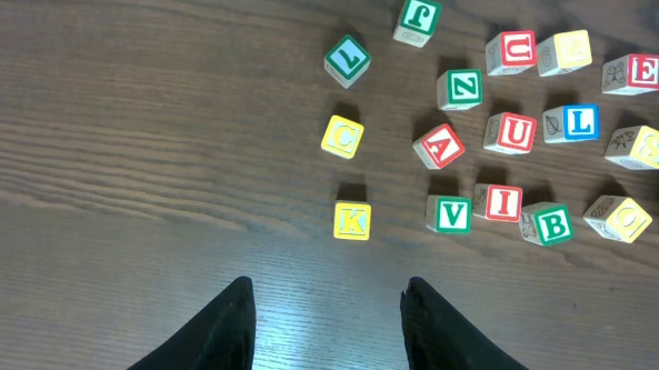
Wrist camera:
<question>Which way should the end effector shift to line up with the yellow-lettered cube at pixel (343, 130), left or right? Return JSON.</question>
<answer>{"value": "right"}</answer>
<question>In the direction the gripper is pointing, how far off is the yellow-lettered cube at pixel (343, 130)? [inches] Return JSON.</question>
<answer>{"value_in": 9}</answer>
